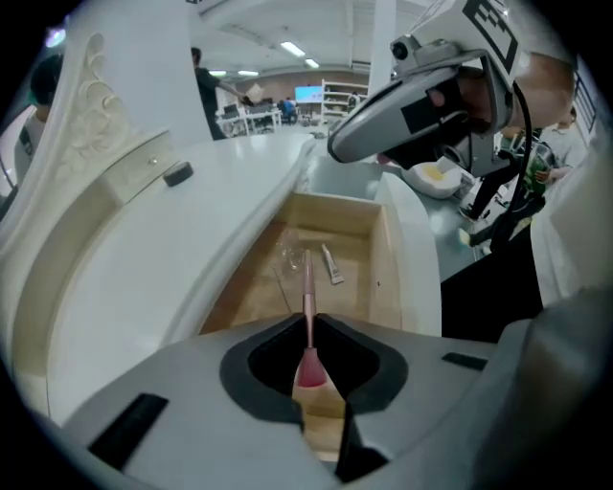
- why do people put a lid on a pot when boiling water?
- it traps the heat so the water boils faster.
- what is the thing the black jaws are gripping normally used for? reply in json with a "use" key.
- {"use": "applying makeup to the face"}
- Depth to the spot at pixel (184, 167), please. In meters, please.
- 0.164 metres
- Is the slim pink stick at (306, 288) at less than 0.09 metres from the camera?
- no
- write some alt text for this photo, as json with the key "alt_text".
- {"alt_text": "a gripper holds a pink brush above an open wooden drawer in a white piece of furniture, with a busy room behind"}
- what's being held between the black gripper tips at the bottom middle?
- it's a pink makeup brush.
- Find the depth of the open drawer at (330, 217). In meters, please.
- 0.265 metres
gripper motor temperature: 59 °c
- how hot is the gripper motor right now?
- 59 °c
